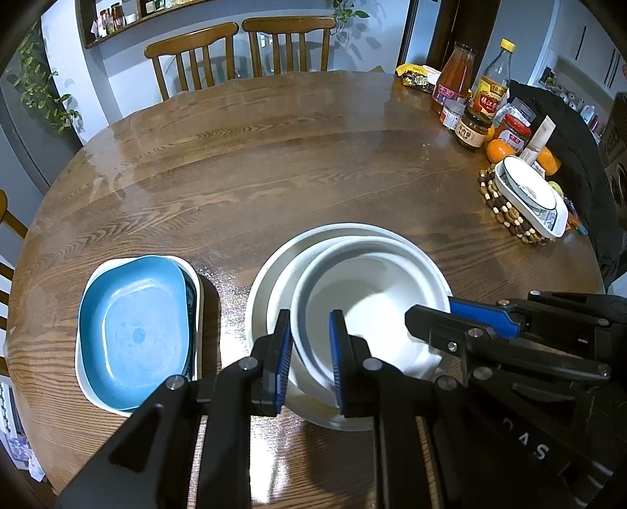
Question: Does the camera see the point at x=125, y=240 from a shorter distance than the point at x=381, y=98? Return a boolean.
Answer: true

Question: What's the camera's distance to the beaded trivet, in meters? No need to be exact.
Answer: 0.27 metres

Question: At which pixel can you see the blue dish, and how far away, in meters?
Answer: x=136, y=326, 0.17 metres

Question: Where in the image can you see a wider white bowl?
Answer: x=271, y=270

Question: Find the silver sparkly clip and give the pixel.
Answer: not in the image

